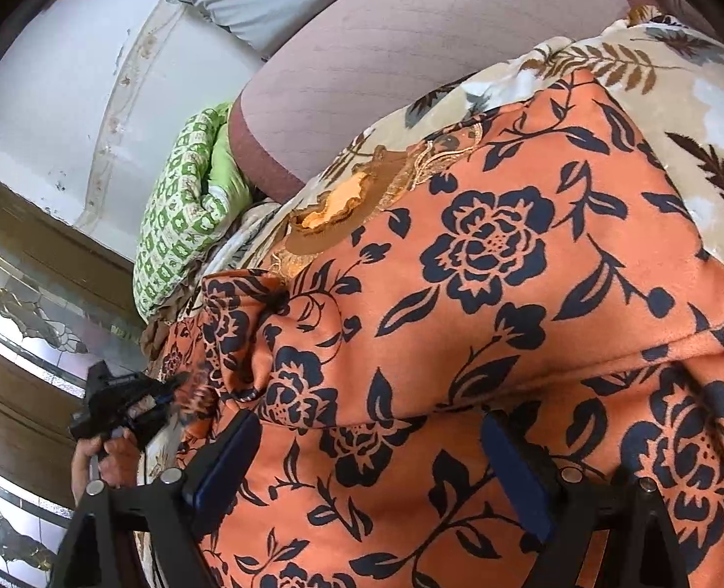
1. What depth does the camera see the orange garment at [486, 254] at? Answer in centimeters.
14.4cm.
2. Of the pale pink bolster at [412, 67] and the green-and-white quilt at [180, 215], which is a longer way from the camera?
The green-and-white quilt, it's more distant.
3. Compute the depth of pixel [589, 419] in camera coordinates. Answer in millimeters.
It's roughly 82mm from the lens.
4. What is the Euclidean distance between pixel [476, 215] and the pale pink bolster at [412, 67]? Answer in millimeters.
Best guess: 291mm.
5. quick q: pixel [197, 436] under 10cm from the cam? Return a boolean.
False
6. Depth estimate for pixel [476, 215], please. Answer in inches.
6.3in, roughly.
